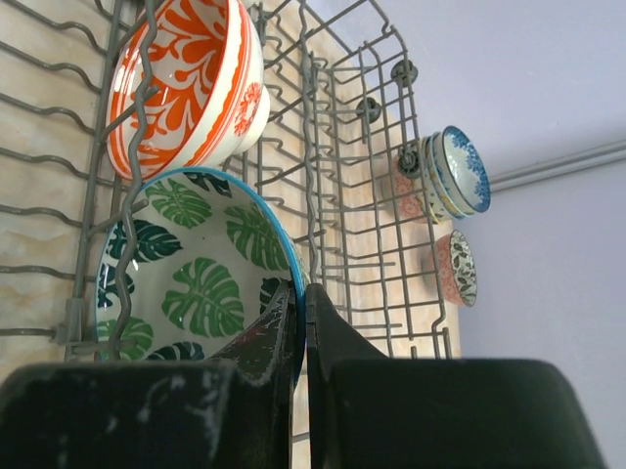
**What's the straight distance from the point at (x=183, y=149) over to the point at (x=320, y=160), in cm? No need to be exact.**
24 centimeters

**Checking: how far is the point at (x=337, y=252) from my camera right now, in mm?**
404 millimeters

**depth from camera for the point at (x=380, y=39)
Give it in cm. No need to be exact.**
44 centimeters

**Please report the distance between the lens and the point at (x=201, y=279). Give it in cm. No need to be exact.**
20 centimeters

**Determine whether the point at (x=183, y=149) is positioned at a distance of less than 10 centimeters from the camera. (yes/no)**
no

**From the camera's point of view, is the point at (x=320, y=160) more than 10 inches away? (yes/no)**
yes

